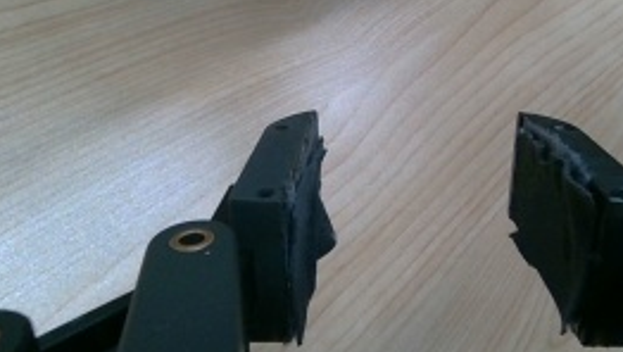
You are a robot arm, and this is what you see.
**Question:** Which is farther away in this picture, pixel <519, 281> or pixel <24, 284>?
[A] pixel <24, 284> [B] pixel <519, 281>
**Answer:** [B]

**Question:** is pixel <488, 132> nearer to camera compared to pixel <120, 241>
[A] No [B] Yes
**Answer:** [A]

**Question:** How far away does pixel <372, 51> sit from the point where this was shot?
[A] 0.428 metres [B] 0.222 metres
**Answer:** [B]

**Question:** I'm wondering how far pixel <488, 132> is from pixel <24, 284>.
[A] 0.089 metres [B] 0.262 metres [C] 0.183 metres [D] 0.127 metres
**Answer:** [C]

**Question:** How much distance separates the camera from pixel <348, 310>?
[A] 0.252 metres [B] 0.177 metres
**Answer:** [B]

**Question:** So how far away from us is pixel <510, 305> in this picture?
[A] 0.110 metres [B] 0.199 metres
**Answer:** [B]

